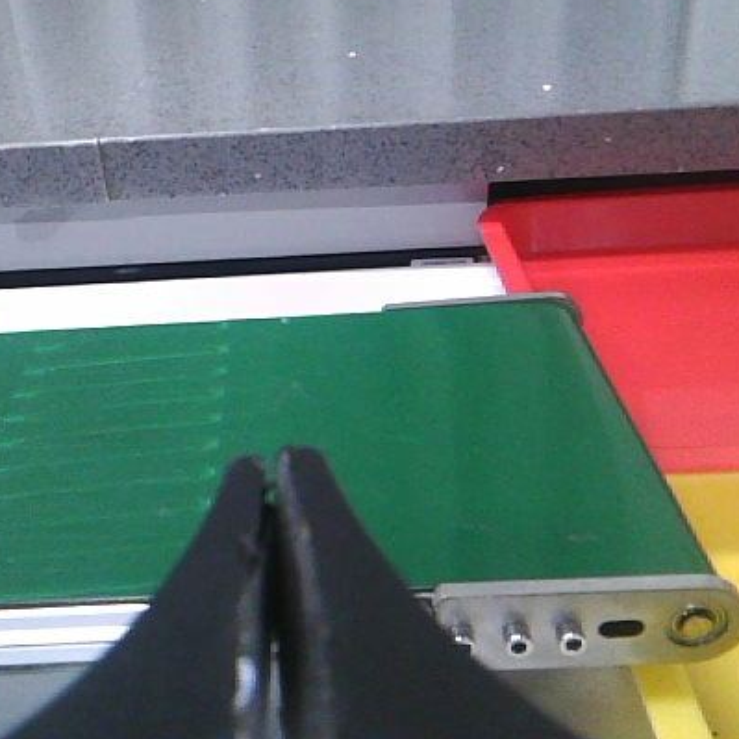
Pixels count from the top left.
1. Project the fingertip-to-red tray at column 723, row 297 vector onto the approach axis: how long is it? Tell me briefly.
36.2 cm more.
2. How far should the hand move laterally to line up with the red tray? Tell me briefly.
I'd say 23.8 cm to the right.
